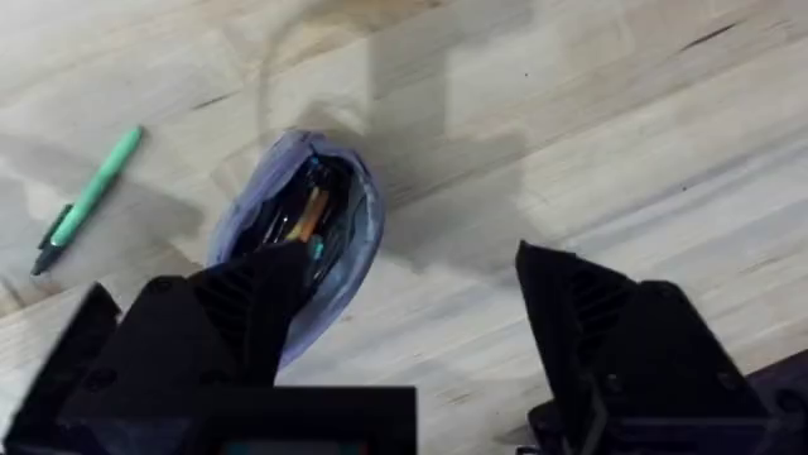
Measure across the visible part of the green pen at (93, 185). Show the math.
True size ~ 14.5 cm
Edges: (32, 274), (136, 126)
Size in pixels = sqrt((136 - 32)**2 + (274 - 126)**2) = 181 px
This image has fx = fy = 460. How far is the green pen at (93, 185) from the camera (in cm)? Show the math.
Distance = focal length * true size / size in pixels = 460 * 14.5 / 181 = 36.9 cm
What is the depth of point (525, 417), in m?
0.46
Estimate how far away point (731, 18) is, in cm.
38.0
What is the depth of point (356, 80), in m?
0.36
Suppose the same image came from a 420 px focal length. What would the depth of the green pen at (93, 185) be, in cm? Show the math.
Distance = focal length * true size / size in pixels = 420 * 14.5 / 181 = 33.6 cm
